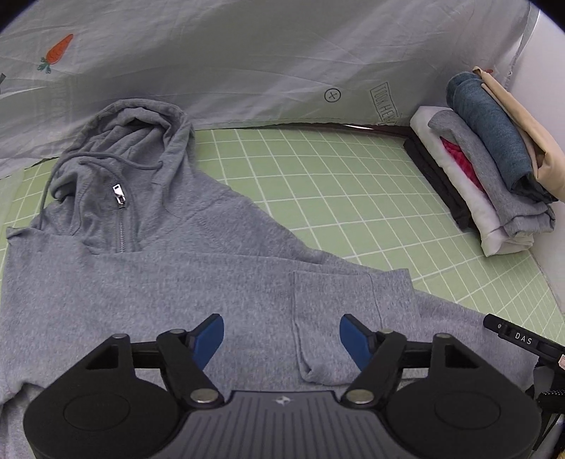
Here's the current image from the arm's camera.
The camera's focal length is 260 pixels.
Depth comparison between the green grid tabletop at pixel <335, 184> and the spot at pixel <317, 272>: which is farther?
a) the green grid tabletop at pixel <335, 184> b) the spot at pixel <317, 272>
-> a
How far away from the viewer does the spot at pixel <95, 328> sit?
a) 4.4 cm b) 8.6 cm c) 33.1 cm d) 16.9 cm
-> d
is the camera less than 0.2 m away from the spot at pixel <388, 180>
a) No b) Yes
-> a
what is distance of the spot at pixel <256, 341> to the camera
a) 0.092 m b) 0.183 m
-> b
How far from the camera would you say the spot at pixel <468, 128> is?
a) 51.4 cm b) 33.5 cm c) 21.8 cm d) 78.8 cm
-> b
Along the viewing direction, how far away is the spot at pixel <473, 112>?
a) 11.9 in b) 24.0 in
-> a
